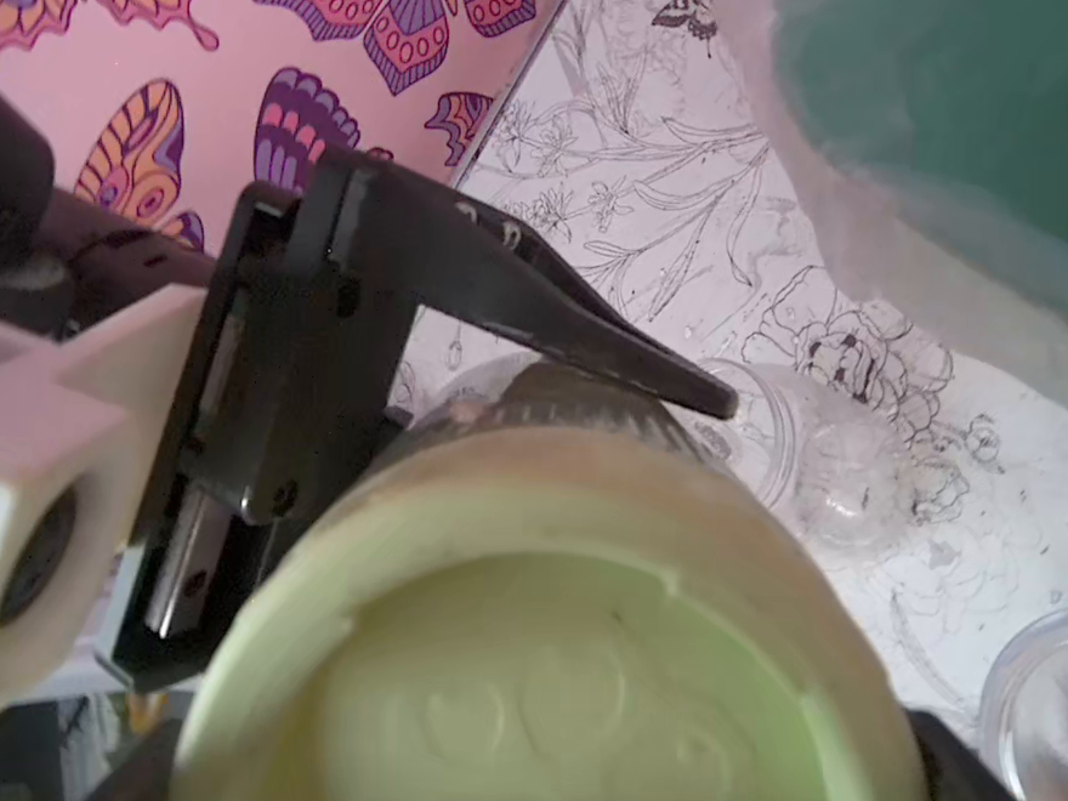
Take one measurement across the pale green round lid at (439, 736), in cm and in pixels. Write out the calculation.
True size ≈ 7.2 cm
Endpoints: (182, 736), (910, 736)
Apparent size = 910 − 182 = 728 px
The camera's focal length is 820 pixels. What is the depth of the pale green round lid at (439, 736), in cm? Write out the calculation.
Distance = focal length × true size / apparent size = 820 × 7.2 / 728 = 8.1 cm
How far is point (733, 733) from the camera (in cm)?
8.5
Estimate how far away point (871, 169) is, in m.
0.162
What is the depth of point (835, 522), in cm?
40.7
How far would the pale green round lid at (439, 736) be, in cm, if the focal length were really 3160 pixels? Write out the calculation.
Distance = focal length × true size / apparent size = 3160 × 7.2 / 728 = 31.3 cm
